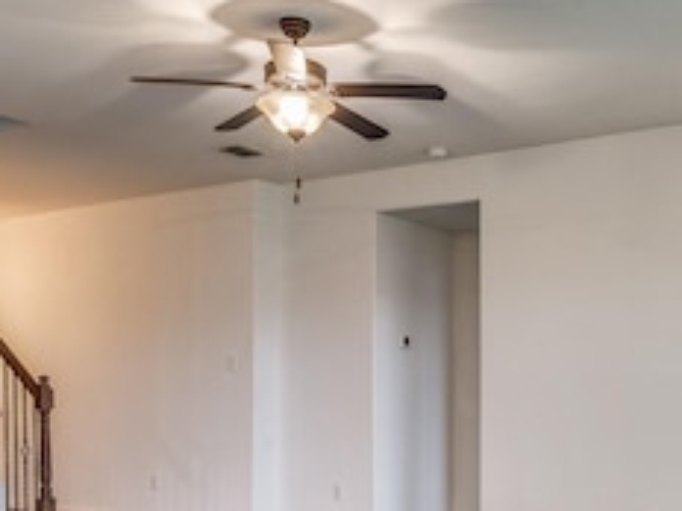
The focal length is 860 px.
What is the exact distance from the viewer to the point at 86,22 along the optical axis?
3.92 m

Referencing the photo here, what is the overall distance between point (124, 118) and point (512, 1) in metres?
2.59

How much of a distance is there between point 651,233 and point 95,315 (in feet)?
15.9

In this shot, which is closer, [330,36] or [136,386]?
[330,36]

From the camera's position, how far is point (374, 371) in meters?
6.36

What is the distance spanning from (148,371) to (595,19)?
4961 millimetres

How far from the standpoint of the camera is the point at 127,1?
3.68m

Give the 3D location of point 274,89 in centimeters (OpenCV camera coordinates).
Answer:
(-23, -63, 359)

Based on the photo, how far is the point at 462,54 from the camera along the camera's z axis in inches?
161

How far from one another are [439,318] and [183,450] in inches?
91.5

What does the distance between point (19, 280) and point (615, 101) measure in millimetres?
5926

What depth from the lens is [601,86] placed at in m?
4.45

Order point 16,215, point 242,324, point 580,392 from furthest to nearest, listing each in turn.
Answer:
1. point 16,215
2. point 242,324
3. point 580,392

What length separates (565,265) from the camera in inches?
216

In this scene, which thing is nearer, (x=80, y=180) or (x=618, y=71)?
(x=618, y=71)

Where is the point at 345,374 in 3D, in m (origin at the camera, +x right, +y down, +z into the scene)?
(0.05, 0.91, 6.52)

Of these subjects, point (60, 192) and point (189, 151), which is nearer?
point (189, 151)

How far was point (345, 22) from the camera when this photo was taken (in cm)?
378

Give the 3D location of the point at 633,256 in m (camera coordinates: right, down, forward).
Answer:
(1.82, 0.01, 5.19)

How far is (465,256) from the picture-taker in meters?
7.31

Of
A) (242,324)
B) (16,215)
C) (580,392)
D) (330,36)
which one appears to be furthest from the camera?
(16,215)

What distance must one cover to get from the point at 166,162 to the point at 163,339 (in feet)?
5.38

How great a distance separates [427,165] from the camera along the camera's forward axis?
624 cm
